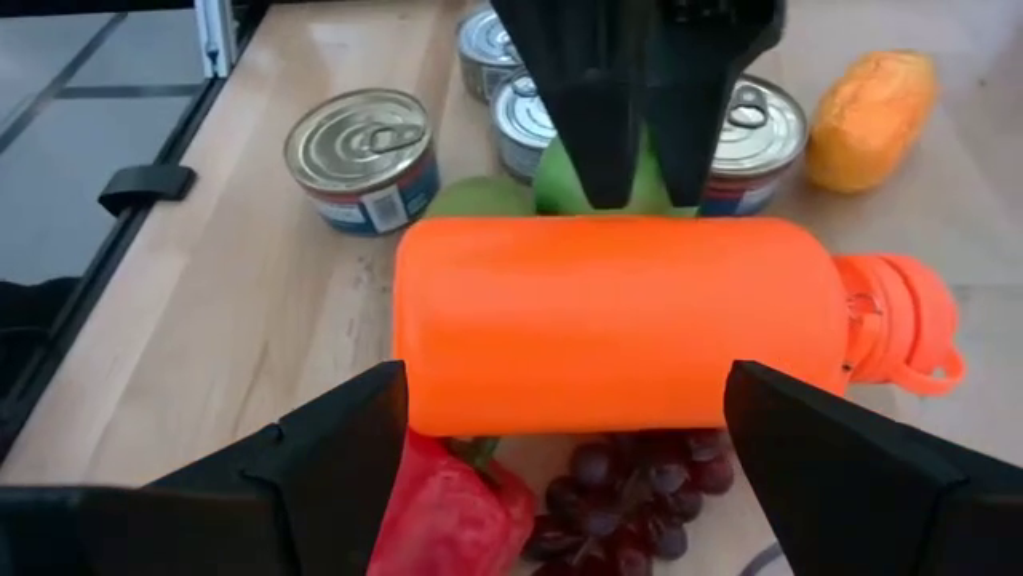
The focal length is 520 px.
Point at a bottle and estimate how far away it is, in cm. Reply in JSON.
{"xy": [616, 320], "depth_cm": 14.9}
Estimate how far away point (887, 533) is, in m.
0.064
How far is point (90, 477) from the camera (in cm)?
24.1
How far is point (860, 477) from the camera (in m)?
0.068
